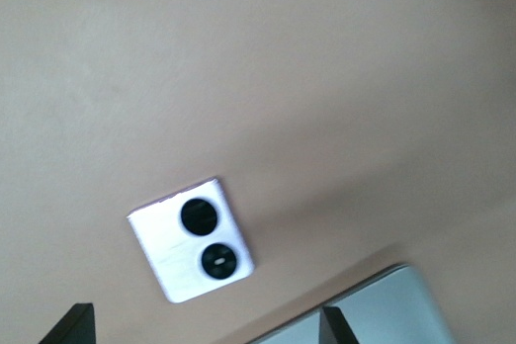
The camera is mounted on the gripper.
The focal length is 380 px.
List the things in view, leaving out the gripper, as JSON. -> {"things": ["folded pale lavender flip phone", "flat silver-grey object with a rounded corner", "plain beige surface"]}
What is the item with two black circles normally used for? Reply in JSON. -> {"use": "making calls, messaging and taking photos"}
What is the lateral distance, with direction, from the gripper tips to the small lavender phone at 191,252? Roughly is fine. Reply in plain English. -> The lateral offset of the small lavender phone at 191,252 from the gripper fingertips is 24 mm left.
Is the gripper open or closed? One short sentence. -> The gripper is open.
